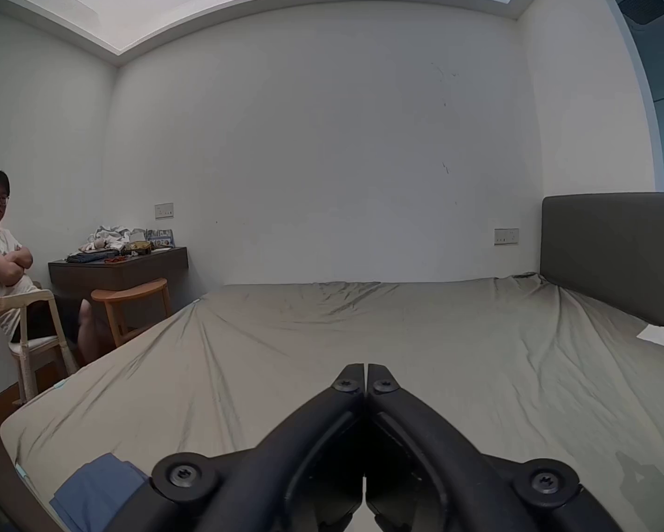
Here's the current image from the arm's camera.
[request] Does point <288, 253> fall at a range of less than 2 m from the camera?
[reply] Yes.
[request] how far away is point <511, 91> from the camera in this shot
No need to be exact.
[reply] About 1.1 m.
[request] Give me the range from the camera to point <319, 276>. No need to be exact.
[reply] About 1.5 m.
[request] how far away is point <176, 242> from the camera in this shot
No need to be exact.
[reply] About 1.6 m.
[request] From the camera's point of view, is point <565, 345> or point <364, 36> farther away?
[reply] Point <364, 36>.
